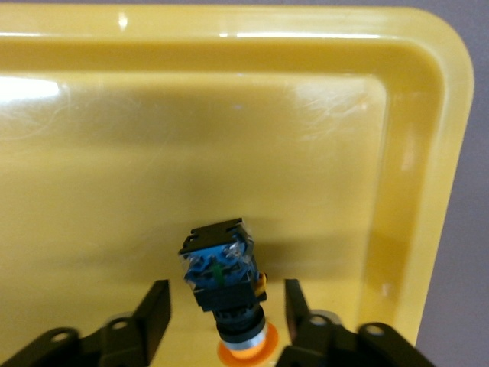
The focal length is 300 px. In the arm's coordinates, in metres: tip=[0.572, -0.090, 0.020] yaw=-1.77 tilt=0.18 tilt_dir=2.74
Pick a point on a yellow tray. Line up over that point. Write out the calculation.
Yellow tray: at (155, 122)
Going straight down, the gripper lands at: (226, 292)
Offset right in the image ≈ -0.039 m
Offset up in the image ≈ 0.091 m
Image right, in the arm's axes = (cos(yaw), sin(yaw)) = (cos(-1.77), sin(-1.77)) = (-0.198, -0.980)
Image up, in the arm's axes = (-sin(yaw), cos(yaw)) = (0.980, -0.198)
Move = offset right × image right + offset up × image up = -0.039 × (-0.198, -0.980) + 0.091 × (0.980, -0.198) = (0.097, 0.020) m
Target = tip + move = (0.572, -0.090) + (0.097, 0.020) = (0.669, -0.070) m
Distance to move = √(0.097² + 0.020²) = 0.099 m
Lined up already (within 0.02 m)? 0.099 ≥ 0.02, so no
